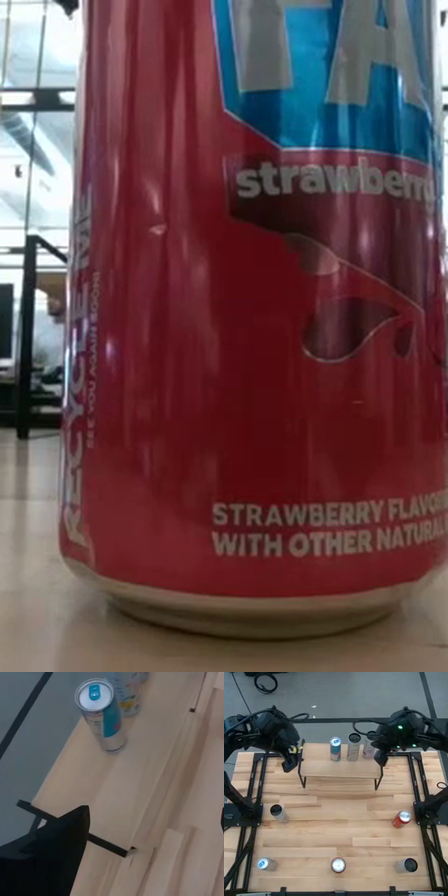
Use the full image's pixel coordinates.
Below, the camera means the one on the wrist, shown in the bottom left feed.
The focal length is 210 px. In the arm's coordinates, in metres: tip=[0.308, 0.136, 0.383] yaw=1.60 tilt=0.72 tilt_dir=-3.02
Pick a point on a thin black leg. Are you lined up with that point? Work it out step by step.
Thin black leg: pixel (107, 845)
Spot straight below the gripper: (161, 852)
Error right in the picture ≈ -0.081 m
Error up in the picture ≈ 0.002 m
Picture right, in the arm's axes = (cos(yaw), sin(yaw)) = (cos(1.60), sin(1.60)) = (-0.029, 1.000)
Picture up, in the arm's axes = (-sin(yaw), cos(yaw)) = (-1.000, -0.029)
Move = error right · picture right + error up · picture up = -0.081 · (-0.029, 1.000) + 0.002 · (-1.000, -0.029) = (0.000, -0.081) m
New position = tip + move = (0.308, 0.136) + (0.000, -0.081) = (0.308, 0.055) m
Length of the move = √(0.000² + (-0.081)²) = 0.081 m
Lined up (within 0.02 m)? 0.081 ≥ 0.02, so no
